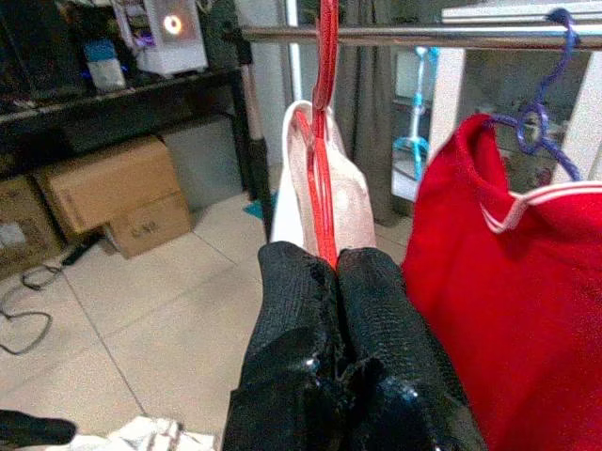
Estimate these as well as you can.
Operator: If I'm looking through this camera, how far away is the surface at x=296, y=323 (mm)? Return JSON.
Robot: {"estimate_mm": 64}
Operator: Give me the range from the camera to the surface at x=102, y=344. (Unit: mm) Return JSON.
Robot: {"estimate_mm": 1174}
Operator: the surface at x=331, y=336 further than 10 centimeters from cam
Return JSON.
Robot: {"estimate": false}
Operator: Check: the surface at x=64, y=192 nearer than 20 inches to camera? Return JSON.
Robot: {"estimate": false}
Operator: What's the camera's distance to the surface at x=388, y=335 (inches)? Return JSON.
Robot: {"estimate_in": 2.4}
